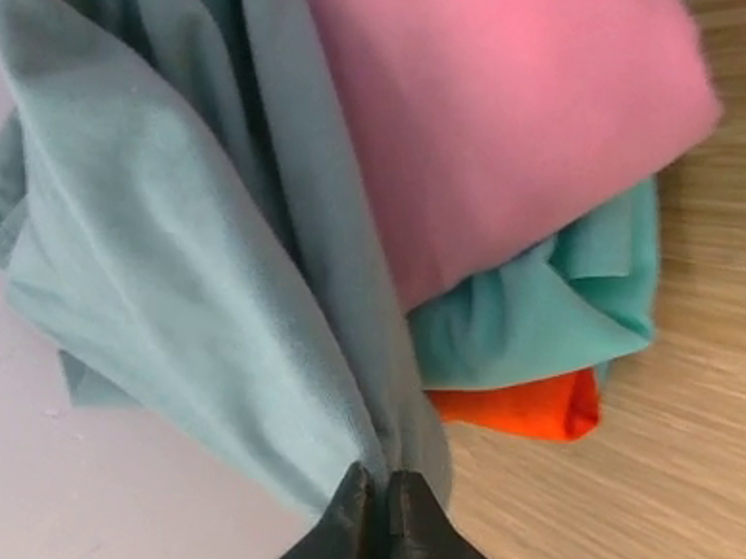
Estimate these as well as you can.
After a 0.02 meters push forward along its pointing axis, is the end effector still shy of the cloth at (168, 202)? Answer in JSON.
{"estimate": true}
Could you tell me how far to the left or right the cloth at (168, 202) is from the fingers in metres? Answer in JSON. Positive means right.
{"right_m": -0.045}
